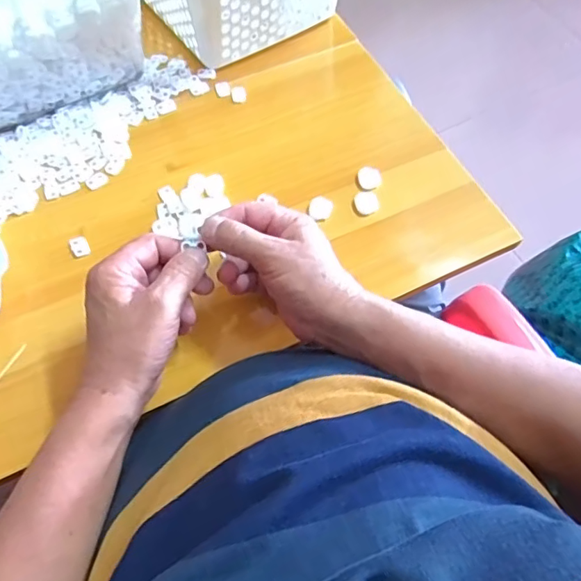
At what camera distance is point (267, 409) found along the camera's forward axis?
0.307 meters

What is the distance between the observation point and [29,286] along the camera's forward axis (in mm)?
449

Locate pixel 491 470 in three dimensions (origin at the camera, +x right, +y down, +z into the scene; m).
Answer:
(0.109, 0.098, 0.284)

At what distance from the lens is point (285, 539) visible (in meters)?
0.237

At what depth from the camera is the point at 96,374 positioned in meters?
0.330

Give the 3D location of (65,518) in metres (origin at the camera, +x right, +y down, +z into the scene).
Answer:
(-0.134, 0.136, 0.305)

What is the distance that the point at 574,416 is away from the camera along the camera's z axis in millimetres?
335

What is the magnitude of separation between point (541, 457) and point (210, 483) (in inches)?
8.76

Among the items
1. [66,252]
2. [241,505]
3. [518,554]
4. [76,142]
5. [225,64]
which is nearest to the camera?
[518,554]

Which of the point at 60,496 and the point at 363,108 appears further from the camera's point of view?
the point at 363,108

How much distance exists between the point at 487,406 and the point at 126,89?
455mm

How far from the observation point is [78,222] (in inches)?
18.65

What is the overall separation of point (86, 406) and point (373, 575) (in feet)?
0.685

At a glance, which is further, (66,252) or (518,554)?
(66,252)

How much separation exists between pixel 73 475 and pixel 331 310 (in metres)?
0.193

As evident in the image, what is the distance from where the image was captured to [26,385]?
1.307ft

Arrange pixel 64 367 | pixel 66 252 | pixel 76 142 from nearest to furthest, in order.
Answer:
pixel 64 367, pixel 66 252, pixel 76 142

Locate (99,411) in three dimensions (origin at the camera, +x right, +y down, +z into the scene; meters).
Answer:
(-0.120, 0.076, 0.325)

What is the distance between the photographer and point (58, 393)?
15.63 inches

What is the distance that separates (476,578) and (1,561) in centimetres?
25.5

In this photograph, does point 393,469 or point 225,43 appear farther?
point 225,43

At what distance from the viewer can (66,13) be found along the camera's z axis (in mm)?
455

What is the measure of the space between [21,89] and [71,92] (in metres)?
0.045
